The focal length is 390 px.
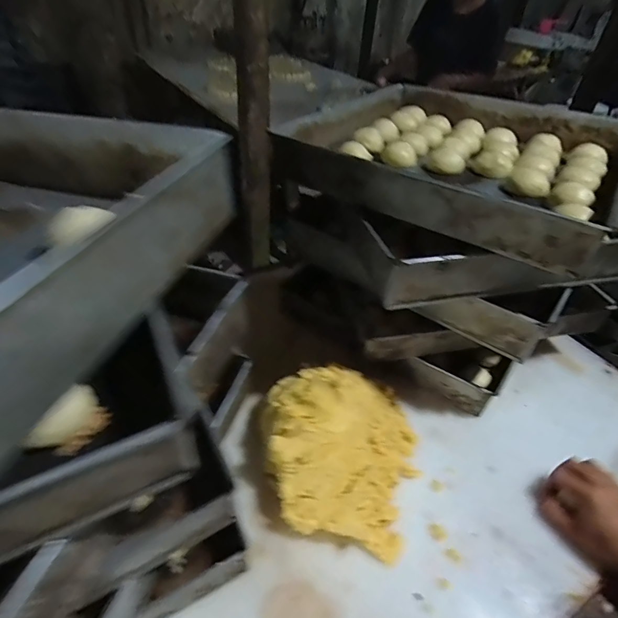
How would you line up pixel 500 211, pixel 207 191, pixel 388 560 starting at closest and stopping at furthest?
pixel 207 191, pixel 500 211, pixel 388 560

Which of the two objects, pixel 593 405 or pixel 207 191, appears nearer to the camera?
pixel 207 191

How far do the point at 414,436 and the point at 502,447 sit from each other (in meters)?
0.122

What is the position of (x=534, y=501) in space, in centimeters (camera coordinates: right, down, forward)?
(28.1, 24.0, 48.1)

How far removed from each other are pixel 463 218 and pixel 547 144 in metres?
0.303

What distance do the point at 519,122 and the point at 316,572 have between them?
0.756 metres

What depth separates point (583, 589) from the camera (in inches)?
16.33

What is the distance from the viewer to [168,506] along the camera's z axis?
1.158 feet

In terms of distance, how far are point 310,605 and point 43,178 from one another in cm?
51.5

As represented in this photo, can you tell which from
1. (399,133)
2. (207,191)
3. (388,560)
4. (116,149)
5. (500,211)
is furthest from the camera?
(399,133)

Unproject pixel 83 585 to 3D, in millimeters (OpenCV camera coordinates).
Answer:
(-144, 176, 246)

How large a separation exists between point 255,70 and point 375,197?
0.937 meters

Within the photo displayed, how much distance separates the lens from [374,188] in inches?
17.74

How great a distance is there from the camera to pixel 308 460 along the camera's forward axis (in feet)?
1.459

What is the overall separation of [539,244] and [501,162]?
24.3 cm

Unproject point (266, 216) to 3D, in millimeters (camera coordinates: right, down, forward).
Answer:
(-167, -368, 1530)

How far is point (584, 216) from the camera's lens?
1.458ft

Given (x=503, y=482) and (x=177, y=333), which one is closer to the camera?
(x=177, y=333)

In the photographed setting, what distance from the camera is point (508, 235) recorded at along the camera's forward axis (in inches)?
15.34

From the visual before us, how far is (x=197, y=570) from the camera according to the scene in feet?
1.397

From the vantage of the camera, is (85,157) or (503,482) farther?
(503,482)

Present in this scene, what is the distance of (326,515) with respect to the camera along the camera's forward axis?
0.430 m

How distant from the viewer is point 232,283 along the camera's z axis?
0.408m
